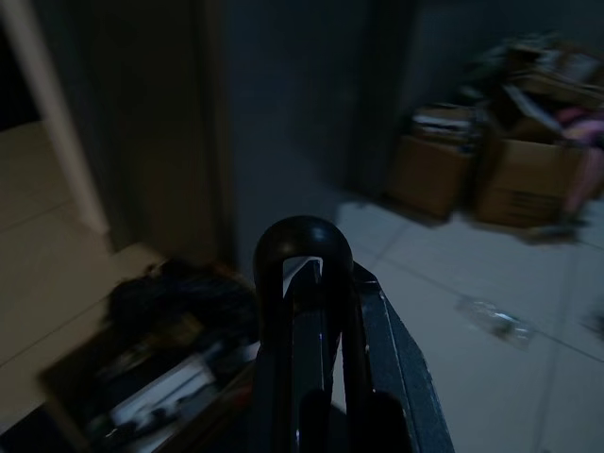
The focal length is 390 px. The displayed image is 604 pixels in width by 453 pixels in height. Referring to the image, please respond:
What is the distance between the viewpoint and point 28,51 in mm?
931

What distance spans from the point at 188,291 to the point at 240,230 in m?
0.173

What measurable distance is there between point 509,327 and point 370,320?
108.3 centimetres

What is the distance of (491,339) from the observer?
38.12 inches

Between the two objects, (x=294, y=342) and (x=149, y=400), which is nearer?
(x=294, y=342)

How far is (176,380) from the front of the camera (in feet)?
2.317

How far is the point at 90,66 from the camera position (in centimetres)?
90.6

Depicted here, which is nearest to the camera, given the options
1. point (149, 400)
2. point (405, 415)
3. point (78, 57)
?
point (405, 415)

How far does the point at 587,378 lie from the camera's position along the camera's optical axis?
2.946 feet

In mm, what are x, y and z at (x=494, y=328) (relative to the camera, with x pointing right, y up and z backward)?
(492, -273, -988)

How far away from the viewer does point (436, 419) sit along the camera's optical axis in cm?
6.4

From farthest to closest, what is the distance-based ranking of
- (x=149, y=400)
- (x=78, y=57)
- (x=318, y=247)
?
(x=78, y=57)
(x=149, y=400)
(x=318, y=247)

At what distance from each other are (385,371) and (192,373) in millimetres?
742

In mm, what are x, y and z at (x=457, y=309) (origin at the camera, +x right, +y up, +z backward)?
(414, -232, -1035)

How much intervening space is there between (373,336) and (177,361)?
0.768m

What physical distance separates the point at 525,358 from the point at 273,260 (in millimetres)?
1050

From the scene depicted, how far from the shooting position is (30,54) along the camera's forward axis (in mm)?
936

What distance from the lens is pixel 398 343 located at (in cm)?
7.3

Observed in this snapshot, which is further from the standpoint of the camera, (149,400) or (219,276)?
(219,276)

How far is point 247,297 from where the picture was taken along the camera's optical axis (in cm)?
83.7

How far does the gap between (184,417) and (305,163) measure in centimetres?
60.2

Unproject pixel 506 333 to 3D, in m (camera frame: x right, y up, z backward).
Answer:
(0.520, -0.283, -0.979)

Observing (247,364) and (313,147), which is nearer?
(247,364)
